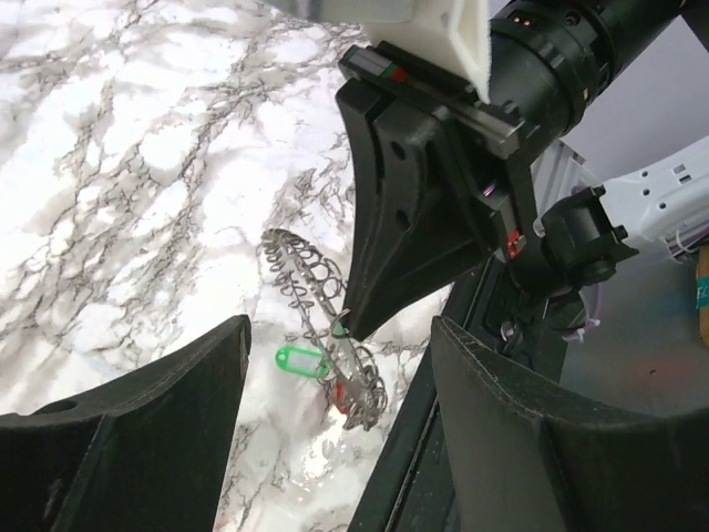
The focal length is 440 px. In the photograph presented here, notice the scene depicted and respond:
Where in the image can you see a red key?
[338,396]

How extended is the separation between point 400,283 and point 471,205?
53mm

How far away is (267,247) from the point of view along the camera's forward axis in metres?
0.428

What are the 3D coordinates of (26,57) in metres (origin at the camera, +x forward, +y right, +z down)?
(0.418, -0.322, -0.208)

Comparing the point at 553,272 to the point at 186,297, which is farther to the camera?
the point at 553,272

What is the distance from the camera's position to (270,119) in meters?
0.505

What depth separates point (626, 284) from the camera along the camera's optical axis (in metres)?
0.626

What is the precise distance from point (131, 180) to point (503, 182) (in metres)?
0.363

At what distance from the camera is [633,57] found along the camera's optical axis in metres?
0.179

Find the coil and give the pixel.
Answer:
(314, 277)

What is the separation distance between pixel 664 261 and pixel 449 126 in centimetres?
72.3

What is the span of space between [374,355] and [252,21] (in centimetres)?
46.0

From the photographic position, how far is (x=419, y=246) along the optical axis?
0.641ft

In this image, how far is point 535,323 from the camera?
0.517 meters

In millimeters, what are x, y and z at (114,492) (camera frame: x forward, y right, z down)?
(67, -38, 35)

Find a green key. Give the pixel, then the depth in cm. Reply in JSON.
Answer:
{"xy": [297, 359], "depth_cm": 39.1}

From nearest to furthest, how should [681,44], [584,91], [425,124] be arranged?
[425,124] → [584,91] → [681,44]

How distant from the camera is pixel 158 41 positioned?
19.29 inches

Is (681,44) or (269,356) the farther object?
(681,44)

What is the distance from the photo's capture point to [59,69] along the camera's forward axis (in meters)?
0.427
